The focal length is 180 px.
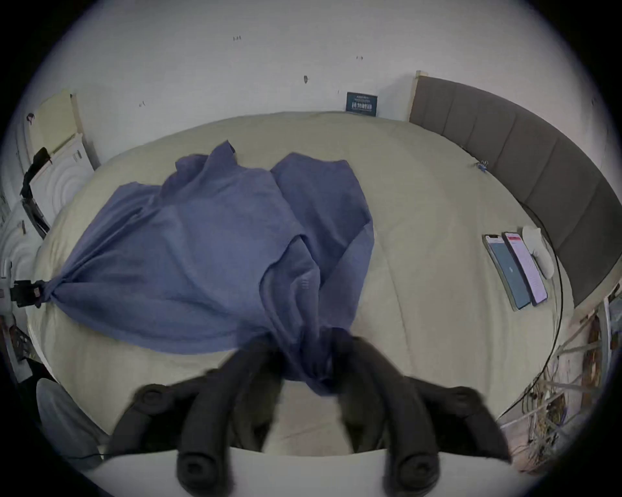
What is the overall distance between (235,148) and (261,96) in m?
0.628

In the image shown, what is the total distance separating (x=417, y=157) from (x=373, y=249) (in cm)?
34.7

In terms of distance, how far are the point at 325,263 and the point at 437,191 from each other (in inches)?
10.99

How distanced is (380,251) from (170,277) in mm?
232

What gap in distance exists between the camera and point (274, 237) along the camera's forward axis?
17.6 centimetres

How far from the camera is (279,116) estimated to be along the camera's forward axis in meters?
0.649

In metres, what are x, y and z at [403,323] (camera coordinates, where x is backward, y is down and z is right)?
(-0.153, 0.071, 0.088)

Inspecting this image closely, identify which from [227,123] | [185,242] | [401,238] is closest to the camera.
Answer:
[185,242]

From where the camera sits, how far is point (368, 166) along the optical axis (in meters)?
0.323

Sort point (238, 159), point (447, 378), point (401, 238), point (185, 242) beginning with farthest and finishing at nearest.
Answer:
1. point (238, 159)
2. point (401, 238)
3. point (185, 242)
4. point (447, 378)

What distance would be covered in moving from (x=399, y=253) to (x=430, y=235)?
6.6cm

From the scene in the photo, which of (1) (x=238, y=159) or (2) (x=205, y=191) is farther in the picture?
(1) (x=238, y=159)

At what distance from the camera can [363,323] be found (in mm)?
154

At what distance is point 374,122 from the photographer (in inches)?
24.04

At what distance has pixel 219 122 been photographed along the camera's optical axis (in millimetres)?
685

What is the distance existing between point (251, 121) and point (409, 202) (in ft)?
2.289

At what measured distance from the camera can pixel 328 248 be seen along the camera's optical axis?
0.184 m

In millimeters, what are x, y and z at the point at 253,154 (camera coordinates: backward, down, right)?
(-357, -207, -126)

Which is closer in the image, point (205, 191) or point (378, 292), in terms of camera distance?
point (378, 292)

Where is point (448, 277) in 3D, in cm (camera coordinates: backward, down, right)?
(-18.1, 3.4, 16.6)

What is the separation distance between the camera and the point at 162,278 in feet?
0.503

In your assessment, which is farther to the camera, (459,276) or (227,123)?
(227,123)

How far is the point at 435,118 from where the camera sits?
1.810 ft
